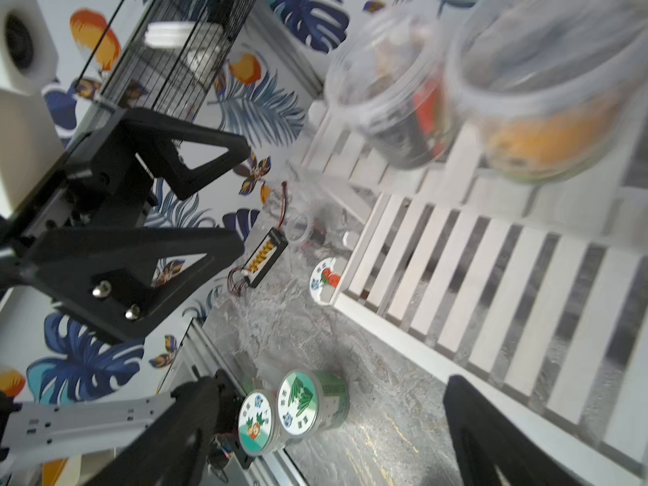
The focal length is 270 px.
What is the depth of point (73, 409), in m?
0.377
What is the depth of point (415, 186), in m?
0.185
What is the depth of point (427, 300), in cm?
29.9
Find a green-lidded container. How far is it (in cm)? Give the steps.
Location: (312, 392)
Edge pixels: (277, 403), (348, 403)
Span in the image = 348 - 277 = 71 px
Actual span ≈ 11.2 cm
Depth = focal length · actual span / span in the image = 270 · 11.2 / 71 = 42.6 cm
